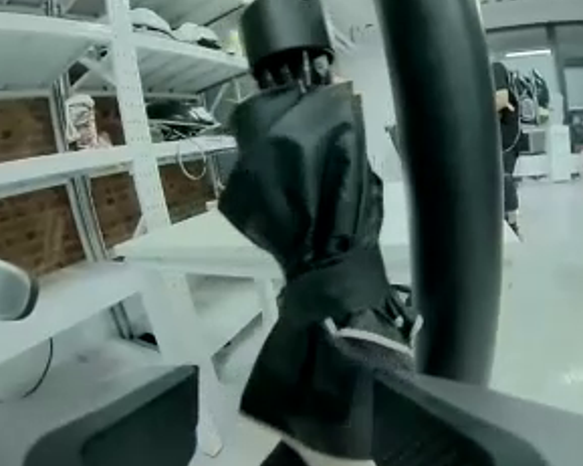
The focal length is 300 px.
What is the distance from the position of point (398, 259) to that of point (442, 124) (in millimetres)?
303

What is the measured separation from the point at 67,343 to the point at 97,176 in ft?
2.914

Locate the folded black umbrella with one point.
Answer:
(299, 253)

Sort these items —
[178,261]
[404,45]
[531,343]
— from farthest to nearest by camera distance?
[531,343] → [178,261] → [404,45]

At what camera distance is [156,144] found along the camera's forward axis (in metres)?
1.041

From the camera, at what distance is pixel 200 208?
210.4 cm

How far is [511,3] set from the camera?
3177mm

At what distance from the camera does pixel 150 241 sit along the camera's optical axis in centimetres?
69.9

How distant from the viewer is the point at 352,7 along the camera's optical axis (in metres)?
3.545

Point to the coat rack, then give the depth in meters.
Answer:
(440, 120), 0.123 meters

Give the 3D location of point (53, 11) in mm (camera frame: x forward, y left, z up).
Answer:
(1034, 1149, 1073)

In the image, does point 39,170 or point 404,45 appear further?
point 39,170

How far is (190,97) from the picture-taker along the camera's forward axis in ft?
6.279

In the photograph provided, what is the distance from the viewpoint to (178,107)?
134.4 cm

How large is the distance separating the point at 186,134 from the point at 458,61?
1332 mm

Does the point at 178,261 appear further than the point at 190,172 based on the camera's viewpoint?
No

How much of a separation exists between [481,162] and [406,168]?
3.5 centimetres

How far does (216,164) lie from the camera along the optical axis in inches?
81.44

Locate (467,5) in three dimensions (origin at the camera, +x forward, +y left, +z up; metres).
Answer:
(0.104, -0.078, 0.099)
